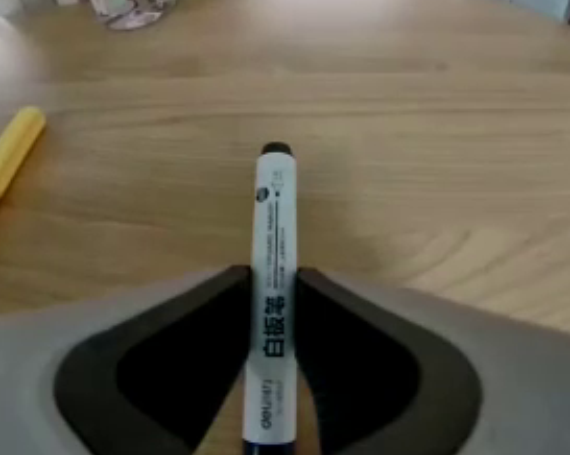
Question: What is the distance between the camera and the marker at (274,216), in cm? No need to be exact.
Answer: 12

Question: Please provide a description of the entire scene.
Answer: A gripper with dark, open-framed fingers holds a white whiteboard marker with a black end above a wooden surface with visible grain. A yellow object lies partly in view at the left edge. Part of a clear object is visible near the top of the image, and a small light blue item appears in the top right corner.

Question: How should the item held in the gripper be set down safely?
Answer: Lower it gently to the wooden surface and lay it flat before opening the fingers.

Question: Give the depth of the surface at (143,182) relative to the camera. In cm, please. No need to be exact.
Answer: 16

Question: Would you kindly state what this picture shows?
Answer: The picture shows a gripper holding a white Deli whiteboard marker over a wooden surface.

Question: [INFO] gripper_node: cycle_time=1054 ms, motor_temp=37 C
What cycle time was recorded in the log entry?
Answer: The recorded cycle time was 1054 ms.

